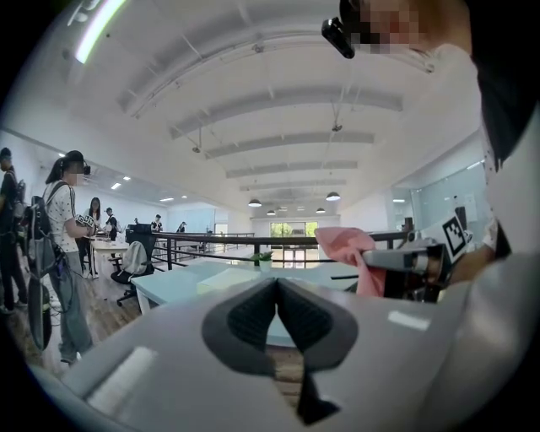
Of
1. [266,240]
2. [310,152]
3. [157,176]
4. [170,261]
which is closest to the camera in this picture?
[266,240]

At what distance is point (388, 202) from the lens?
3158 millimetres

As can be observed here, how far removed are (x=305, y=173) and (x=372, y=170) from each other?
104.33 inches

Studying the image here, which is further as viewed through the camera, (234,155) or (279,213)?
(279,213)

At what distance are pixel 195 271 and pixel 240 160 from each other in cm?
460.8

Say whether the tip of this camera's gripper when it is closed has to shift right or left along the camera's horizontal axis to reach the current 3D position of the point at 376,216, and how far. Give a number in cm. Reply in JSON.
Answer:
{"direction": "right", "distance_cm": 355.0}

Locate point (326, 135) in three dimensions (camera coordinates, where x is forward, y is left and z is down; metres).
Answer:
(3.235, -1.583, -2.355)

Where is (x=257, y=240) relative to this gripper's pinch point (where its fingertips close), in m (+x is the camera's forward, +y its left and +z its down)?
(1.174, 0.160, 0.215)

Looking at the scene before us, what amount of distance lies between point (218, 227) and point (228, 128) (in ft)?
14.432

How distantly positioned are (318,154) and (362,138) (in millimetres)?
1593

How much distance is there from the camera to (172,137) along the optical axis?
2.684 m

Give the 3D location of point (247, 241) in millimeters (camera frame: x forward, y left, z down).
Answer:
(1317, 264, 286)

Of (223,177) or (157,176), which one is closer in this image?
(157,176)

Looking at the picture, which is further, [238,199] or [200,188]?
[238,199]

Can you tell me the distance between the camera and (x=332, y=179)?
18.345ft

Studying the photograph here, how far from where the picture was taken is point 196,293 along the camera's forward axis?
549 millimetres

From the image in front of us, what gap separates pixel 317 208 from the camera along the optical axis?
6287mm

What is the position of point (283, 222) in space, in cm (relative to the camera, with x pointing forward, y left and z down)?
(641.3, -53.6, 38.2)

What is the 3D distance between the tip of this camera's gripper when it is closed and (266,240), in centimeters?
117.2

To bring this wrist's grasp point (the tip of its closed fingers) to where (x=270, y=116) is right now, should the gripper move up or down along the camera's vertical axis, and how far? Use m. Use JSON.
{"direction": "up", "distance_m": 2.478}

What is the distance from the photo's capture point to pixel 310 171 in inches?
202.78

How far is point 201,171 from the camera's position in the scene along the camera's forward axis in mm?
4107

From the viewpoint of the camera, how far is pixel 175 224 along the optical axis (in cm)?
589.2

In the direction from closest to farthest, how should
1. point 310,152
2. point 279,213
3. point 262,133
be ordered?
point 262,133 < point 310,152 < point 279,213

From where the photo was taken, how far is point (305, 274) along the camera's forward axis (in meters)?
0.905

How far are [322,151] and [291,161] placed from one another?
4.172 ft

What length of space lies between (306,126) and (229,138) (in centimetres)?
226.2
